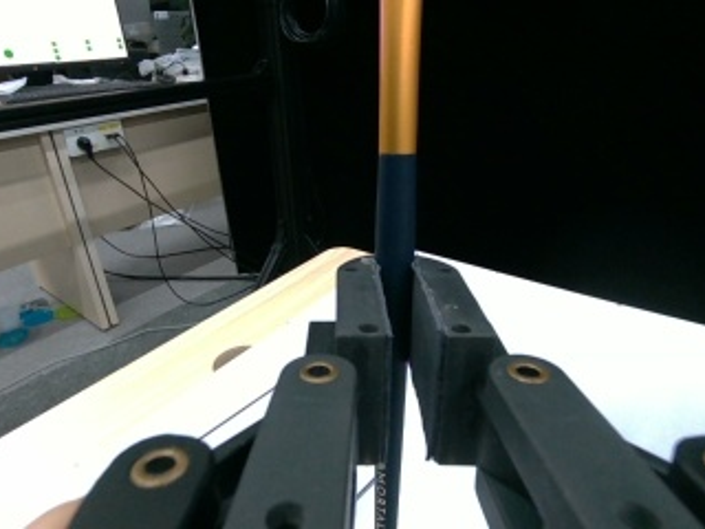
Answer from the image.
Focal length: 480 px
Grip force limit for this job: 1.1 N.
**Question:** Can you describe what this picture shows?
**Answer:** A black two-jaw gripper holds a slim dark and gold stick upright over a white surface with a pale wooden edge, with a desk, a screen and loose cables in the background.

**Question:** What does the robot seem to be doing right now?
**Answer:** Gripping a pen-like stick upright

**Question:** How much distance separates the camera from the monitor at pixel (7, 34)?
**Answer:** Roughly 1.44 metres.

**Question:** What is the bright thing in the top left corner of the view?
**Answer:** It is a computer screen sitting on a desk.

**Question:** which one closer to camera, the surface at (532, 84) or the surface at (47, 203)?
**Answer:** That's the surface at (532, 84).

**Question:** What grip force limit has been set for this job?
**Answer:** 1.1 N

